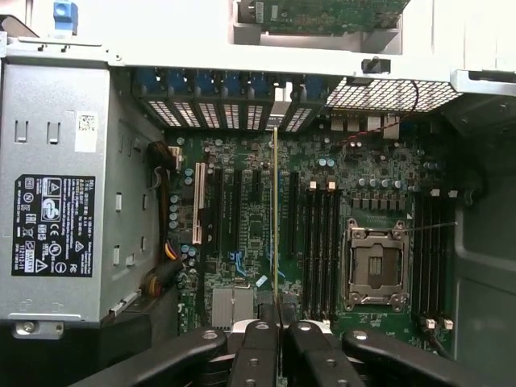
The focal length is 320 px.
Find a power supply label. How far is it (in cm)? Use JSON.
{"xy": [52, 226], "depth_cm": 19.9}
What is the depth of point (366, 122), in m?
0.33
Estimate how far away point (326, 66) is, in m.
0.20
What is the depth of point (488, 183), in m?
0.32
